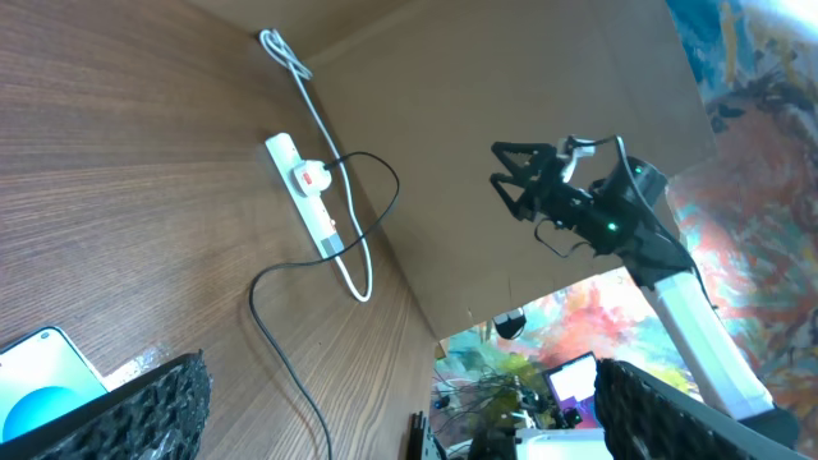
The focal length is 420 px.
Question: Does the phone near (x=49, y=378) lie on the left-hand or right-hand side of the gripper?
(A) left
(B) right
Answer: (A)

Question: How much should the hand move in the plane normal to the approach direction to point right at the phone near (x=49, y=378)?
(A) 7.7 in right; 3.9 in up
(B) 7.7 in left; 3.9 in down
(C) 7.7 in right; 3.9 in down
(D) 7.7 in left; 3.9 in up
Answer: (B)

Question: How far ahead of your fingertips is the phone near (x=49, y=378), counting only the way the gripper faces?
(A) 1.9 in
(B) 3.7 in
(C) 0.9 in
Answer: (B)

